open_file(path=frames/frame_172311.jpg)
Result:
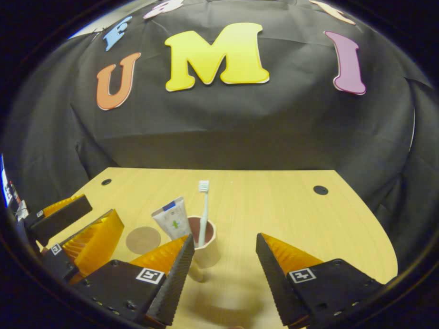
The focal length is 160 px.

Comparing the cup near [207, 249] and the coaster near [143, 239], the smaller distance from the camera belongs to the cup.
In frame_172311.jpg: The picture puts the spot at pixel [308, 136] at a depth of 44cm.
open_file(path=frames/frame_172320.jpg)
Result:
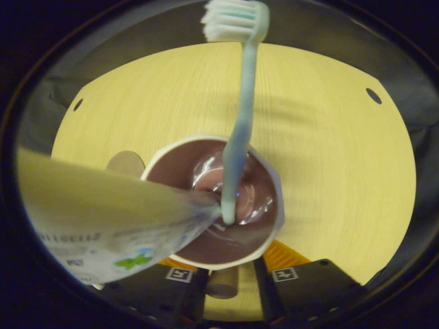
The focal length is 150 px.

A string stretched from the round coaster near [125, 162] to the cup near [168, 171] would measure 14cm.
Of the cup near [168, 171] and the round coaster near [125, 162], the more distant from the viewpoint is the round coaster.
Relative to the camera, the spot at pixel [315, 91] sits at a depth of 17cm.
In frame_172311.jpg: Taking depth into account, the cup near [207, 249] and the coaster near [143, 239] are 19cm apart.
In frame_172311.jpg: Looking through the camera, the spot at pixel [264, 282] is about 17cm away.
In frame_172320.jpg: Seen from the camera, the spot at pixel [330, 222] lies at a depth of 13cm.
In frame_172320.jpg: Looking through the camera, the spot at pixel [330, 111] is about 16cm away.
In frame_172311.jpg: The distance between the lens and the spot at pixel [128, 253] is 23cm.
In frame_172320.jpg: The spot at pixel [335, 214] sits 13cm from the camera.
